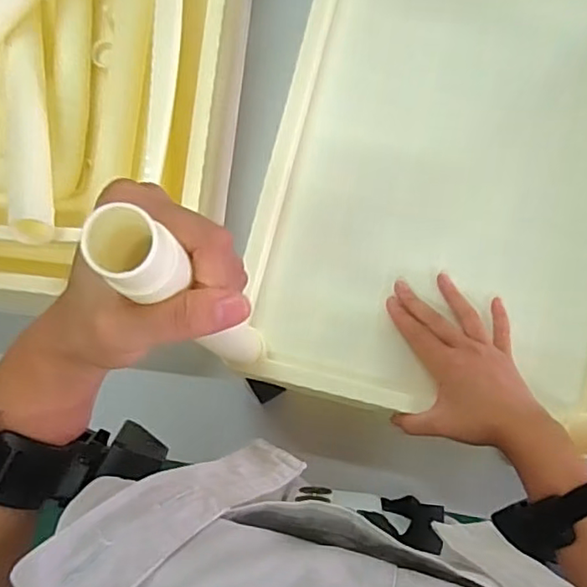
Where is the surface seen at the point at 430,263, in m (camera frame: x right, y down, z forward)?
(0.124, -0.022, 0.537)

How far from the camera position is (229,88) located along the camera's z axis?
0.636m

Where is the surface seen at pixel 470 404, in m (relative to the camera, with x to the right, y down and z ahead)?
(0.139, 0.089, 0.449)

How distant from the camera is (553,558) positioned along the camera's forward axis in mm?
390

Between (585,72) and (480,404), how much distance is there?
0.351 m

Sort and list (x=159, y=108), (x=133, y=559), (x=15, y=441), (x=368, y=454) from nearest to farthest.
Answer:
(x=133, y=559)
(x=15, y=441)
(x=159, y=108)
(x=368, y=454)

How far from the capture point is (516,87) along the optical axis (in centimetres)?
59.8

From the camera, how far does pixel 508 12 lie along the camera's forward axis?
0.615 metres

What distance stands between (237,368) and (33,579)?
31.2cm

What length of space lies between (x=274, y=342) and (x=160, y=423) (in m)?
0.284

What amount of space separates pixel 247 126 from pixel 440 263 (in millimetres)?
281

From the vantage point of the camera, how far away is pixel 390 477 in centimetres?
60.5

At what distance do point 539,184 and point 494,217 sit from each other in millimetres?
54

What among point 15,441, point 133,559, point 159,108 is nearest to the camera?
point 133,559

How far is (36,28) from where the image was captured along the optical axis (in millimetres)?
607

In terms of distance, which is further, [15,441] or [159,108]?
[159,108]

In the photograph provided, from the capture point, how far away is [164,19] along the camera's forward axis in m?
0.555

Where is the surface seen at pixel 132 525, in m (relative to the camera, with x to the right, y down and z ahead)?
(-0.061, 0.091, 0.224)

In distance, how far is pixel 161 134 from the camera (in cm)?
54.1

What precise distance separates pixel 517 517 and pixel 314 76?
0.417 meters

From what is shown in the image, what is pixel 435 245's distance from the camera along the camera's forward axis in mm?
543

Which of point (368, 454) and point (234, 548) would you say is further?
point (368, 454)
